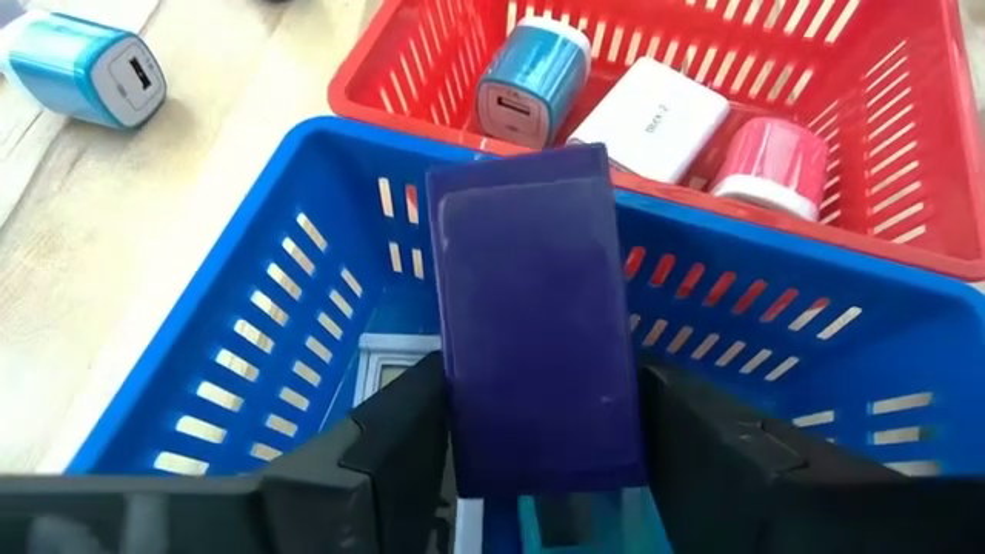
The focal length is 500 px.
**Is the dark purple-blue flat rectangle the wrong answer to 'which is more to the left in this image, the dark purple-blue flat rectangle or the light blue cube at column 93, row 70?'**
yes

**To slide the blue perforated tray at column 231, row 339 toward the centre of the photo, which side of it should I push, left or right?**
left

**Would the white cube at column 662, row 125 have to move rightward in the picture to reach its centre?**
no

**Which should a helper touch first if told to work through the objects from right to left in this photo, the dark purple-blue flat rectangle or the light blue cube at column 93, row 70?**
the dark purple-blue flat rectangle

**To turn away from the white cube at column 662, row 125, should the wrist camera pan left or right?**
left

